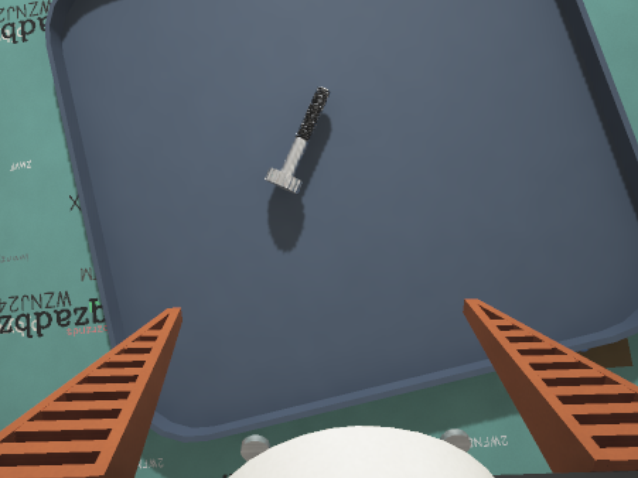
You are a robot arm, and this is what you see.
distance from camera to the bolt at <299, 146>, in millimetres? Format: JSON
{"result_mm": 233}
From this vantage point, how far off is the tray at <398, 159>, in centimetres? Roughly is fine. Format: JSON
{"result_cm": 24}
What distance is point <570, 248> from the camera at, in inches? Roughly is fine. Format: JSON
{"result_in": 9}
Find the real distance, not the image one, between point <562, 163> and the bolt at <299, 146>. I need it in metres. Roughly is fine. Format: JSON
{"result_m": 0.13}
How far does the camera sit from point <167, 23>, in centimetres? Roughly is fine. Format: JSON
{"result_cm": 25}
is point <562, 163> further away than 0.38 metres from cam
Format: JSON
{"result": false}
